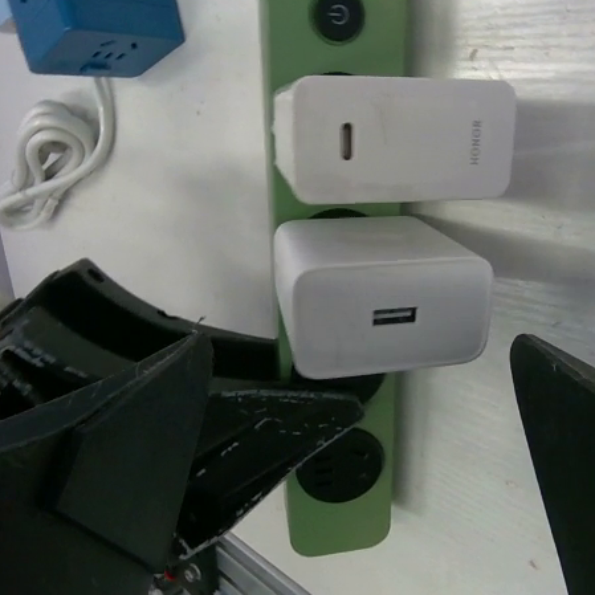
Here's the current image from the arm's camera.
the white plug at [359, 138] along-axis distance ahead of gripper: 2 centimeters.
sideways move to the blue cube socket at [94, 17]: 12 centimeters to the left.
fingertips → the power button at [338, 8]: 11 centimeters.
end effector approach offset of the blue cube socket at [94, 17]: 16 centimeters.
